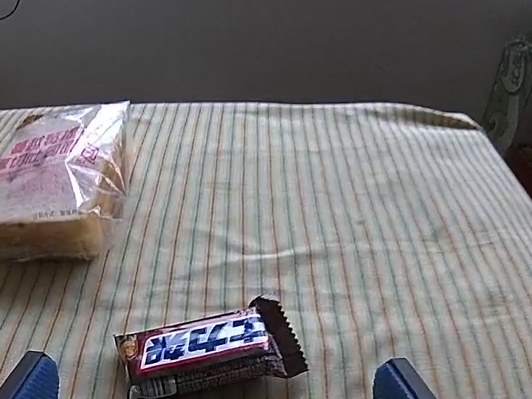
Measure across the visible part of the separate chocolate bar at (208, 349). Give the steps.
True size ≈ 2.9 cm
Edges: (201, 319), (217, 386)
Apparent size = √((217 − 201)² + (386 − 319)²) = 69 px
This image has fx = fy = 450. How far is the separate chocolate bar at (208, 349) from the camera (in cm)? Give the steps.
Distance = focal length × true size / apparent size = 450 × 2.9 / 69 = 18.9 cm
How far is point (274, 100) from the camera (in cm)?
76.2
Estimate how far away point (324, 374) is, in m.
0.19
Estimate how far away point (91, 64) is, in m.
0.72
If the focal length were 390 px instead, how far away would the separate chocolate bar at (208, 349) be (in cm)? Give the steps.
Distance = focal length × true size / apparent size = 390 × 2.9 / 69 = 16.4 cm
